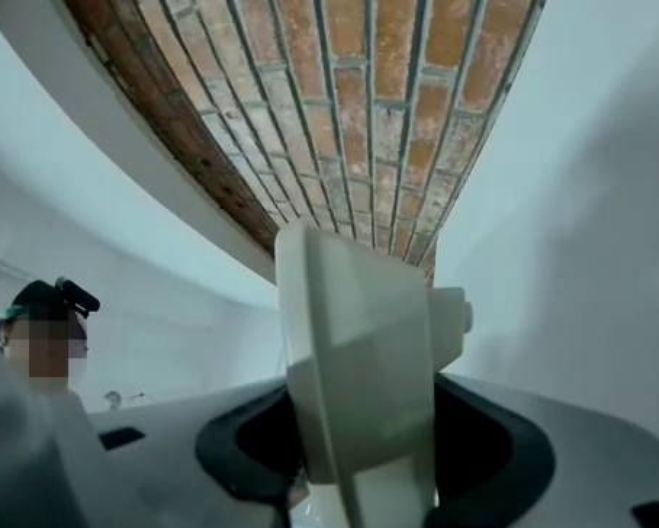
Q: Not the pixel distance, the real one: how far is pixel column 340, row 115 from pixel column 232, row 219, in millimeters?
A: approx 607mm
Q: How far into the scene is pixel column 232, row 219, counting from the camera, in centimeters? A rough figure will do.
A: 79cm, roughly.
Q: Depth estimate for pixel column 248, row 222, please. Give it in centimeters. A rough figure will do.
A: Looks like 80cm.
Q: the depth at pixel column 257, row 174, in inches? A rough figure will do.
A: 20in, roughly.
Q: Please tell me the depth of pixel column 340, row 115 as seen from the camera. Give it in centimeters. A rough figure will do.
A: Roughly 31cm from the viewpoint.
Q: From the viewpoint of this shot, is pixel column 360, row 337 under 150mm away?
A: yes
